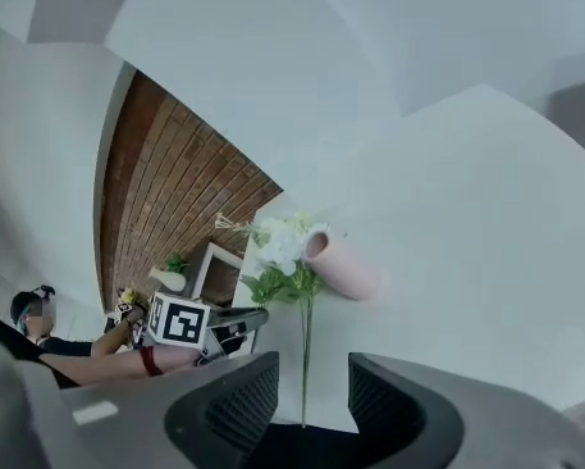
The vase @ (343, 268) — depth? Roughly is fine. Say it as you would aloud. Twenty-one centimetres.
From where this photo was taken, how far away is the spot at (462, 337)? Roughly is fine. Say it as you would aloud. Fourteen centimetres.
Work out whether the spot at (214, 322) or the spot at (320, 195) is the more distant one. The spot at (320, 195).
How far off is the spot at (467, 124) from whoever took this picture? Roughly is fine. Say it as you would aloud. Twenty-seven centimetres.
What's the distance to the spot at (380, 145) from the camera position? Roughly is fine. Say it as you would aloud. Forty-three centimetres.
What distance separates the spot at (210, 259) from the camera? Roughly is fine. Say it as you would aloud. One hundred thirteen centimetres.
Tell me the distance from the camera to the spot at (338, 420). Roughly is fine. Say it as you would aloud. Eighteen centimetres.
